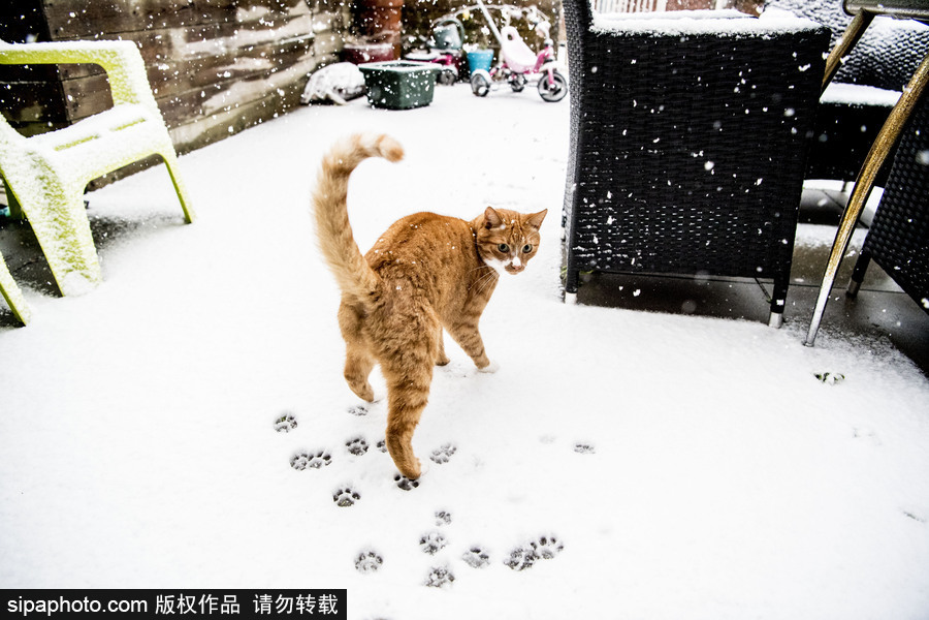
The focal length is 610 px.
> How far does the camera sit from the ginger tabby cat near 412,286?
0.998 m.
